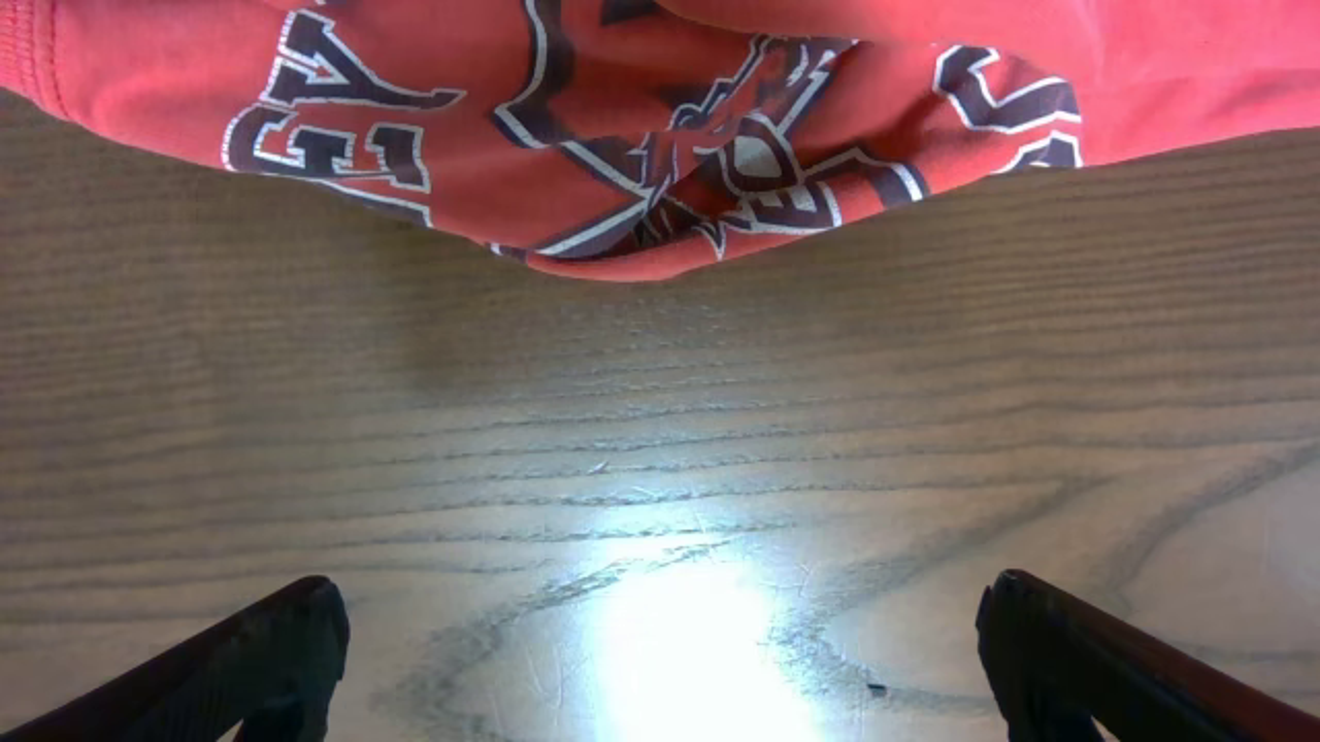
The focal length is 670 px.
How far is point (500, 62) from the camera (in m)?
0.156
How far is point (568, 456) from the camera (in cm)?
18.4
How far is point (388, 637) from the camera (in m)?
0.187
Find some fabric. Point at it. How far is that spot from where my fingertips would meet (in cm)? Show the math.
Where the fingertips would meet: at (659, 609), depth ≈ 9.5 cm
Fabric: at (630, 137), depth ≈ 16.1 cm
Ahead = object depth − fingertip depth = 16.1 − 9.5 = 6.6 cm
Right of the fingertips ≈ -0.8 cm
Down from the fingertips ≈ -9.0 cm
Distance = √(ahead² + right² + down²) = √(6.6² + (-0.8)² + (-9.0)²) = 11.2 cm
